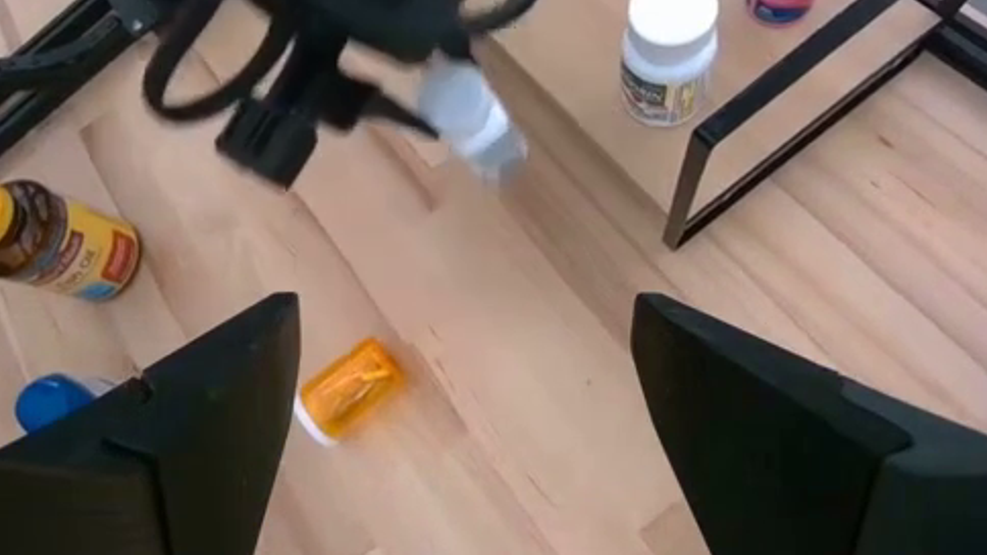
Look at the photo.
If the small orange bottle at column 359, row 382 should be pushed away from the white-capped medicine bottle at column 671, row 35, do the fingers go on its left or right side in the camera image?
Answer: right
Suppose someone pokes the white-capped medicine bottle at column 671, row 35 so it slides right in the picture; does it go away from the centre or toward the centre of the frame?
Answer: away from the centre
